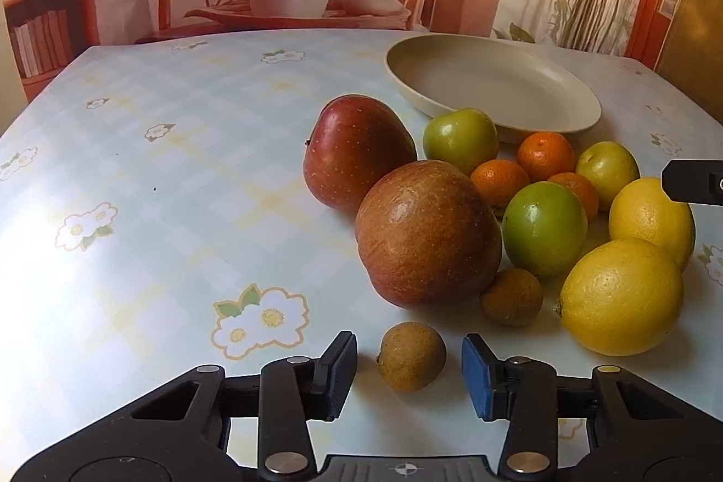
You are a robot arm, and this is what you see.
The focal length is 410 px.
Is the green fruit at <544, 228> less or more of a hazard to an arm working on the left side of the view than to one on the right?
less
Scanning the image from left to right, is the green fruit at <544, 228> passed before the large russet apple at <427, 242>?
no
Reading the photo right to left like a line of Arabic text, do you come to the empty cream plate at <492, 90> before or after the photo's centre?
before
